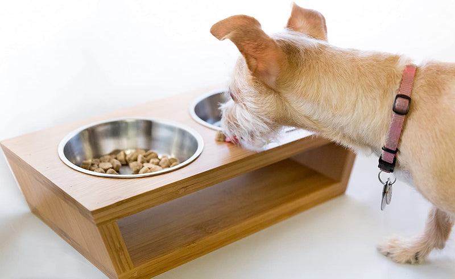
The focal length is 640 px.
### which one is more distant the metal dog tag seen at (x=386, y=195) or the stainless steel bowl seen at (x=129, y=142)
stainless steel bowl

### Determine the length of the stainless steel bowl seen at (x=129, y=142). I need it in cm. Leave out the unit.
14.7

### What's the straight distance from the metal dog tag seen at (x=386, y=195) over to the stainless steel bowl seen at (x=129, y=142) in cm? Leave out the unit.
26.8

